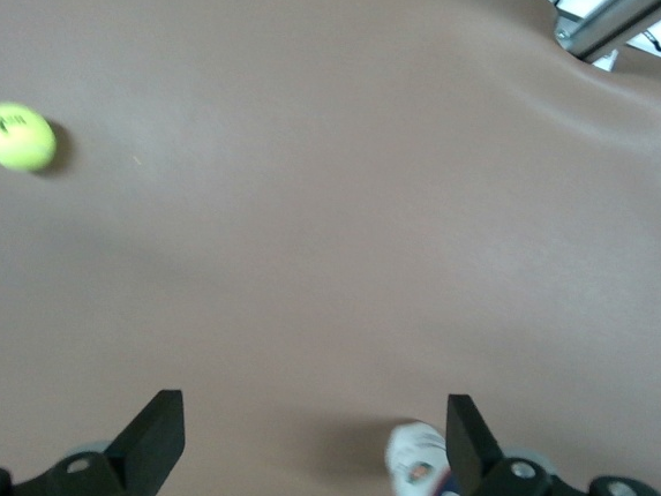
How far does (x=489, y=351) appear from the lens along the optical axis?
1.784ft

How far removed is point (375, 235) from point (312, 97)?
18.1 cm

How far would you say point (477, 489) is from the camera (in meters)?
0.103

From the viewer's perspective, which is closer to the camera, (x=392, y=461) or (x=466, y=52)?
(x=392, y=461)

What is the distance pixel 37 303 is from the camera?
54.7 centimetres

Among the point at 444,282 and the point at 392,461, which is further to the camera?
the point at 444,282

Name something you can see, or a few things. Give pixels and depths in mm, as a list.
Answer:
- can (414, 471): 441 mm

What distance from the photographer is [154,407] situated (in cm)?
13.8

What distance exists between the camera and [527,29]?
20.66 inches

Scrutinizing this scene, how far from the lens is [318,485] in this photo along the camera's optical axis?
55.2cm

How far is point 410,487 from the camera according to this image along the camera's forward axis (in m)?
0.426

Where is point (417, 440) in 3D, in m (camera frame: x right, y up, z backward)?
(0.098, -0.218, -0.501)

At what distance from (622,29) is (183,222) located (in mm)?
519

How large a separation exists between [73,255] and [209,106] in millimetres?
243

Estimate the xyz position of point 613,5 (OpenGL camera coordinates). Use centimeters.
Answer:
(28.4, 24.4, -43.7)

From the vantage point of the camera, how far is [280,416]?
21.63 inches

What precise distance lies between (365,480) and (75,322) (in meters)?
0.405
